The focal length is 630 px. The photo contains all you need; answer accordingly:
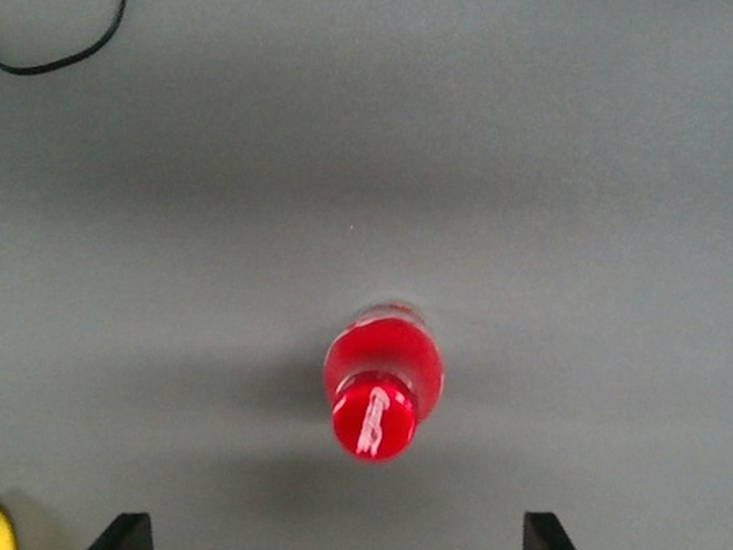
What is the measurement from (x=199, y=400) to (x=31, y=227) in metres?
0.146

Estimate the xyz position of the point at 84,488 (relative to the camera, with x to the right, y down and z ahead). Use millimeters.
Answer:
(-176, 133, 384)

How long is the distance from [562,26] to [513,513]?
0.938 ft

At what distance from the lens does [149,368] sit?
380mm

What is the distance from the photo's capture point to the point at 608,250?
36.5 cm

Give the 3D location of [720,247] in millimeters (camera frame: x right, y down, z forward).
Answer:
(204, -16, 361)

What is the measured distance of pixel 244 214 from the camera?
0.375m

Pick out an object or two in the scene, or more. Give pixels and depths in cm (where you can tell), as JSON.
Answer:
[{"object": "bottle", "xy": [381, 381], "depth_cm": 19.4}, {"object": "black cable", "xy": [35, 70]}]

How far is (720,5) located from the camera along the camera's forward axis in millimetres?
359

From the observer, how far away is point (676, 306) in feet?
1.192

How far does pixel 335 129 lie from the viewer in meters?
0.372

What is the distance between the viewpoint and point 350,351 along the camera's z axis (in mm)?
246

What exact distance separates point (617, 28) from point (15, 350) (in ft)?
1.329

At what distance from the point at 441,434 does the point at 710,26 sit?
0.280m

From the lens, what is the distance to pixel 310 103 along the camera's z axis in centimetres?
37.2
